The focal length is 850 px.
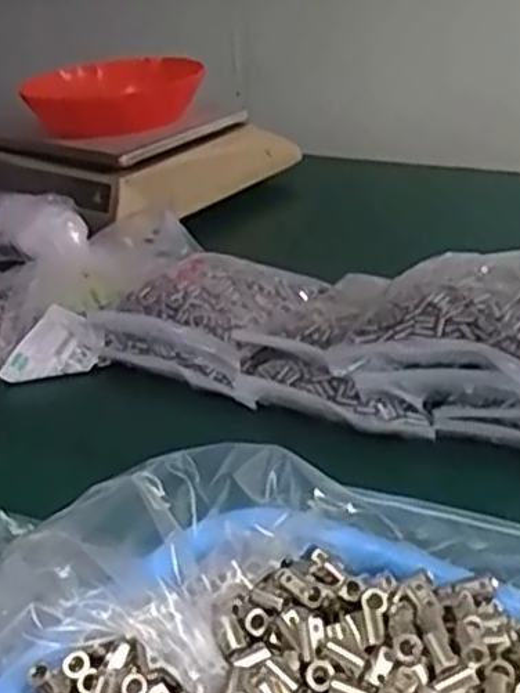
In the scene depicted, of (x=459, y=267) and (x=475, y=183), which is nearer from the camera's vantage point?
(x=459, y=267)

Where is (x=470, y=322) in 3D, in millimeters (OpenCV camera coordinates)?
(131, -15, 539)

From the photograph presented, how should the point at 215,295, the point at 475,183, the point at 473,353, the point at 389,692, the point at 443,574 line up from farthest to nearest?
1. the point at 475,183
2. the point at 215,295
3. the point at 473,353
4. the point at 443,574
5. the point at 389,692

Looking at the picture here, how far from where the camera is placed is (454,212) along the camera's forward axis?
4.285 ft

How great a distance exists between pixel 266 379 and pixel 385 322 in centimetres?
10.1

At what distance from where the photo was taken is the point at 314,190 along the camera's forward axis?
49.36 inches

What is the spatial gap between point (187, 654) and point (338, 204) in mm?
1026

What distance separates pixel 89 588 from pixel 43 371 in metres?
0.38

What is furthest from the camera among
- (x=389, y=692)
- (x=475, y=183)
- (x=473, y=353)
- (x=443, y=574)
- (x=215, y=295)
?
(x=475, y=183)

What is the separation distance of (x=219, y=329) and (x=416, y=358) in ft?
0.54

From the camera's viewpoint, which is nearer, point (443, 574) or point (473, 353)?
point (443, 574)

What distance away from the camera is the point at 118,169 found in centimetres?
89.6

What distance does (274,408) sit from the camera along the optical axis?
624 millimetres

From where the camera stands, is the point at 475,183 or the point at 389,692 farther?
the point at 475,183

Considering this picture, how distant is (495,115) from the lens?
2400 mm

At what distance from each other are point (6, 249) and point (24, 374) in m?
0.18

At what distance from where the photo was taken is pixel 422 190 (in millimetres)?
1290

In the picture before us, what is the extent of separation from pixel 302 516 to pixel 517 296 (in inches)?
10.08

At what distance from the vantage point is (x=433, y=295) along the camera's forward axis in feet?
1.87

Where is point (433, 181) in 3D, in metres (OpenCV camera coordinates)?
(0.259, -0.246, 1.280)

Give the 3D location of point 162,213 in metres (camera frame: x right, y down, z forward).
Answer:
(-0.093, -0.127, 0.803)

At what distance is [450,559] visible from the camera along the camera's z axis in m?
0.35

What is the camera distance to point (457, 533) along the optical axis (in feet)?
1.13
